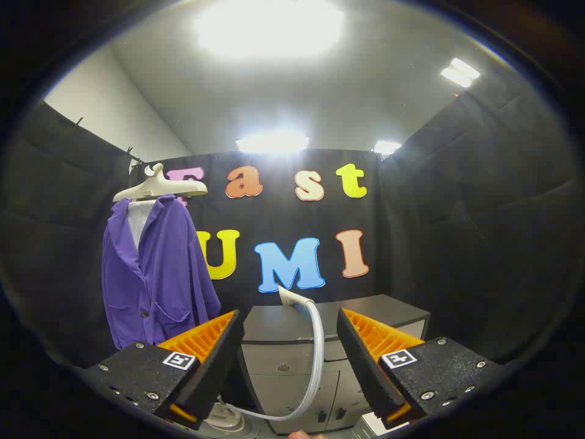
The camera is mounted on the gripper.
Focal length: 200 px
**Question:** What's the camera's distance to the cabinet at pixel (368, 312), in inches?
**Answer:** 19.2 inches

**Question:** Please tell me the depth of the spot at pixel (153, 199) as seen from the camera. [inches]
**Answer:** 20.7 inches

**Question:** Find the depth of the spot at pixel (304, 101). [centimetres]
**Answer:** 241.8 centimetres

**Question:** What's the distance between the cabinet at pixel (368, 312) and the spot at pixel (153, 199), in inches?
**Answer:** 30.3 inches

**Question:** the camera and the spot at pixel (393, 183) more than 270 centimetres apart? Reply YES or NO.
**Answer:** NO

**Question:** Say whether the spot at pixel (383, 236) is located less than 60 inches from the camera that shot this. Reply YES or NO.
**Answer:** YES

